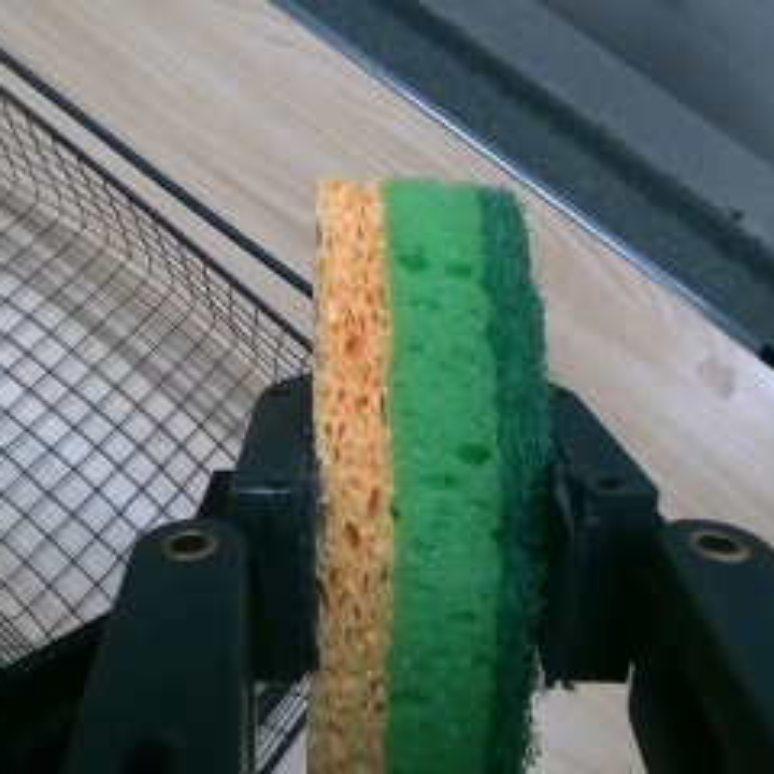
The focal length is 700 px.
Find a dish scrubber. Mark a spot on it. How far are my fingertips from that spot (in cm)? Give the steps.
Where the fingertips would meet: pixel (409, 427), depth ≈ 11.2 cm
Dish scrubber: pixel (427, 375), depth ≈ 8.0 cm
Forward = object depth - fingertip depth = 8.0 - 11.2 = -3.2 cm
Right of the fingertips ≈ 0.0 cm
Down from the fingertips ≈ -0.8 cm
Straight-line distance = √(forward² + right² + down²) = √((-3.2)² + 0.0² + (-0.8)²) = 3.3 cm
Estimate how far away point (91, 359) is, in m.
0.31
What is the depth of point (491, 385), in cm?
8.0
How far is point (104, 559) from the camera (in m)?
0.28
